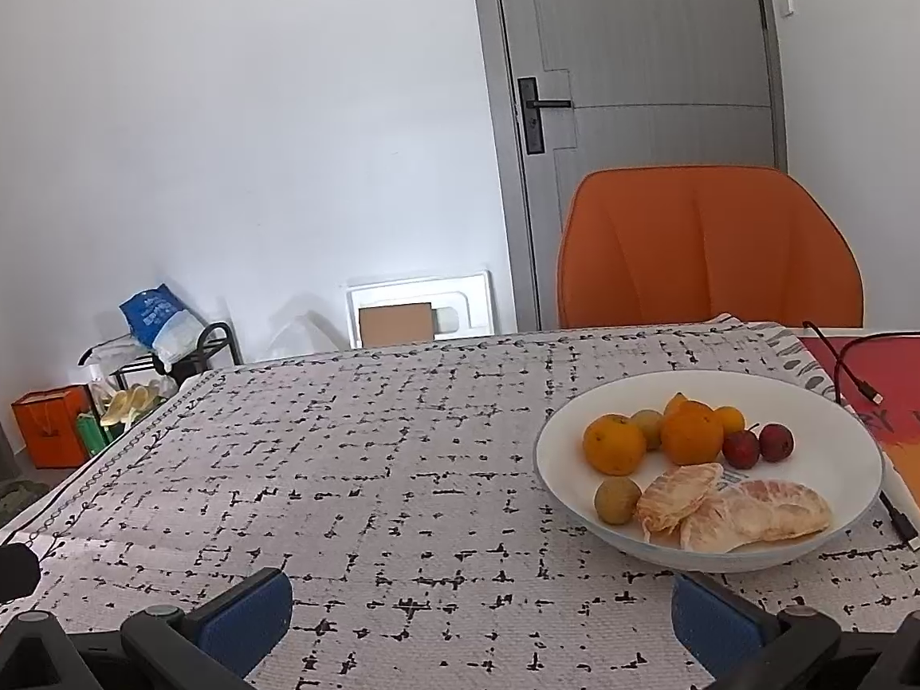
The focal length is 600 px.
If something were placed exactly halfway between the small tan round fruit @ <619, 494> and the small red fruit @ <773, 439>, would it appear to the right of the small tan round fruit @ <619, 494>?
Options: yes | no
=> yes
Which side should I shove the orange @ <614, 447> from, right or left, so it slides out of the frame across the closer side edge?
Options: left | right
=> left
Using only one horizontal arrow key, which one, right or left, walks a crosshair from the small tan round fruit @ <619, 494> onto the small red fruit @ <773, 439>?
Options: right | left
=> right
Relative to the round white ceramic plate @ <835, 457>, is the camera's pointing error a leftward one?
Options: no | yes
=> yes
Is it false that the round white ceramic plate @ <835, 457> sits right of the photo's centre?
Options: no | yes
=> no
